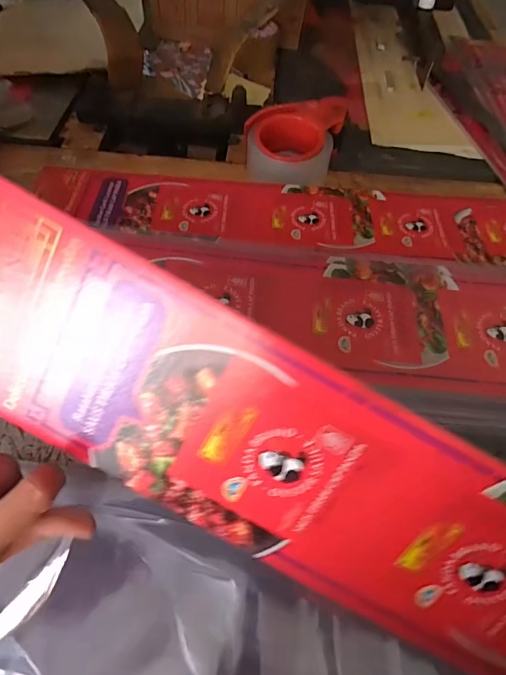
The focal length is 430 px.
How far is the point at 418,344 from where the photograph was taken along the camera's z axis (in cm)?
31.4

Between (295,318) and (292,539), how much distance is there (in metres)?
0.158

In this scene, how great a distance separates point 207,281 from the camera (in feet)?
1.068

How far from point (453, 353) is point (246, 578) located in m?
0.224

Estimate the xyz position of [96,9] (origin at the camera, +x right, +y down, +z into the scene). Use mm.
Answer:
(-195, -408, 532)

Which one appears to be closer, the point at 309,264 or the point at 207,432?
the point at 207,432

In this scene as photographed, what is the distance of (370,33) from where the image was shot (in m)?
0.769

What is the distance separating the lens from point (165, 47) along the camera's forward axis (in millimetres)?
700

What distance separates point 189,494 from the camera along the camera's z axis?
20.9 centimetres

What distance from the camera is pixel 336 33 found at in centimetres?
77.5

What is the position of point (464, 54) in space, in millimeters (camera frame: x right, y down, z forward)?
(362, -484, 732)

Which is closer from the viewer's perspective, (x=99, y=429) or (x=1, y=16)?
(x=99, y=429)

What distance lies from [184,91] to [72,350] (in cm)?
58.5

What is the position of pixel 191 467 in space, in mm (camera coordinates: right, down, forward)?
(-29, 62, 204)

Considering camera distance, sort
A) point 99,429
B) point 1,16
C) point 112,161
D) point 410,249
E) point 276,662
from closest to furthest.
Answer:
1. point 99,429
2. point 276,662
3. point 410,249
4. point 112,161
5. point 1,16

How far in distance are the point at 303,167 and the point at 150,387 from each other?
15.51 inches

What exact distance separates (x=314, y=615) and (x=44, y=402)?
239 mm

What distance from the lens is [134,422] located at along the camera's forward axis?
20.2cm

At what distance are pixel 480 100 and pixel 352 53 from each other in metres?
0.225

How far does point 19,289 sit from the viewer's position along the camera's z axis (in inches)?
7.41

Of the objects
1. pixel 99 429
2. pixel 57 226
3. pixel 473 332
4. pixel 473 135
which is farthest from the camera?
pixel 473 135

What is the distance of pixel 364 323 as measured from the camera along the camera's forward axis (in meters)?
0.321

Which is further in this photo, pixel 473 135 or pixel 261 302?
pixel 473 135
